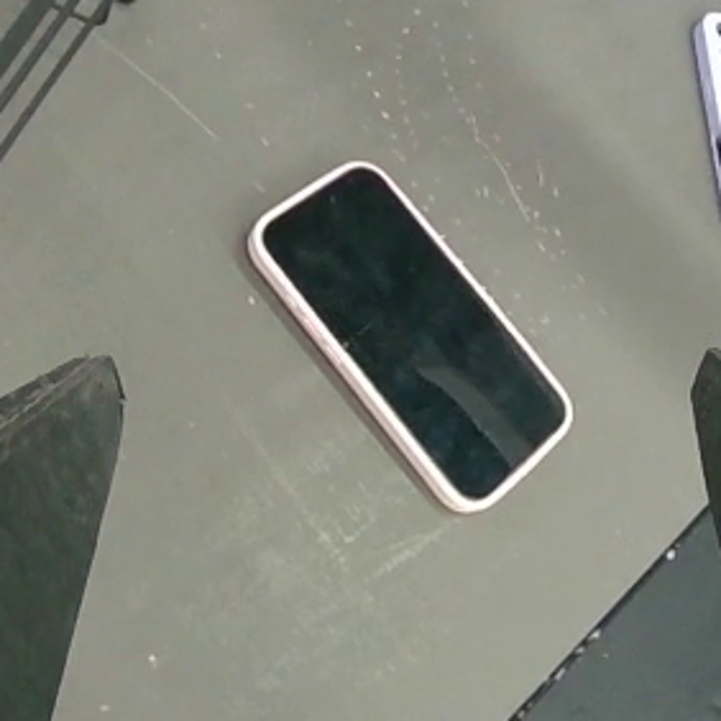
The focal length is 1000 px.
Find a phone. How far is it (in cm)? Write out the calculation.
Position in the image: (410, 328)
Opposite edges: (302, 192), (523, 473)
Size in pixels = √((523 − 302)² + (473 − 192)²) = 357 px
Physical size ≈ 15.1 cm
Distance = focal length × physical size ÷ size in pixels = 1000 × 15.1 ÷ 357 = 42.3 cm
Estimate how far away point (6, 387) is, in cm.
36.4
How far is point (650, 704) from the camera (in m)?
0.400
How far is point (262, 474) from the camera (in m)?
0.385
